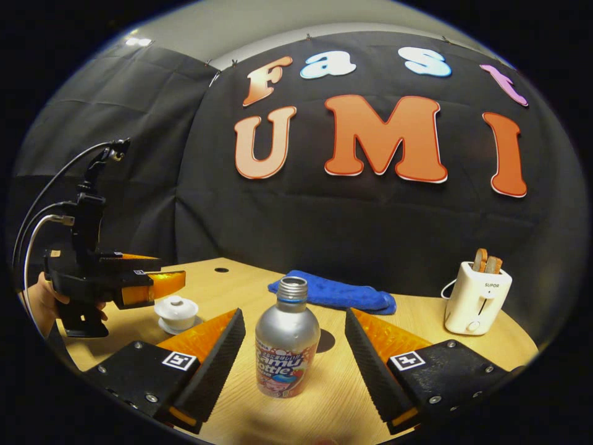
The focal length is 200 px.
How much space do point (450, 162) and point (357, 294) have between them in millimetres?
386

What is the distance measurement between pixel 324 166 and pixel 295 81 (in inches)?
14.63

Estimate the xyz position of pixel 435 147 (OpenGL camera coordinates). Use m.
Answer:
(0.305, 0.190, -0.325)

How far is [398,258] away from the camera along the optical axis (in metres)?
0.41

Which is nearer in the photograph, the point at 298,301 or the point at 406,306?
the point at 298,301

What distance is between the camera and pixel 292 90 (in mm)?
491

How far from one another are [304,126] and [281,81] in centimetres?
26.0

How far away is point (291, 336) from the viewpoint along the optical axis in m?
0.12

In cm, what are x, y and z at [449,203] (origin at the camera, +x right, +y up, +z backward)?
(33.0, 4.9, -33.0)

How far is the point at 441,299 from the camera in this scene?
377 mm

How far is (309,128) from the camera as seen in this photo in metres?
0.47

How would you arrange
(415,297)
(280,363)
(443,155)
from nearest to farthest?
(280,363) → (443,155) → (415,297)

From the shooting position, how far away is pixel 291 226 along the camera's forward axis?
535mm

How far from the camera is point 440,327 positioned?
0.26 meters

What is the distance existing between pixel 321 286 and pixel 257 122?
0.58 m

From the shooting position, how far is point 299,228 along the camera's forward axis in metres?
0.52

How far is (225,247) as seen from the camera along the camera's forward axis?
26.34 inches

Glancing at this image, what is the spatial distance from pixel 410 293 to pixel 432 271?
92mm

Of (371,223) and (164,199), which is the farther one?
(164,199)

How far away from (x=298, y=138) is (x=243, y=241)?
1.305ft

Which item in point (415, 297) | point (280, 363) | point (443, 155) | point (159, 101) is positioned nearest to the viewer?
point (280, 363)

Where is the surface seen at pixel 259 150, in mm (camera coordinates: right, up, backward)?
(-113, 249, -556)

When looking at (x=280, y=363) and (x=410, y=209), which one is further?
(x=410, y=209)
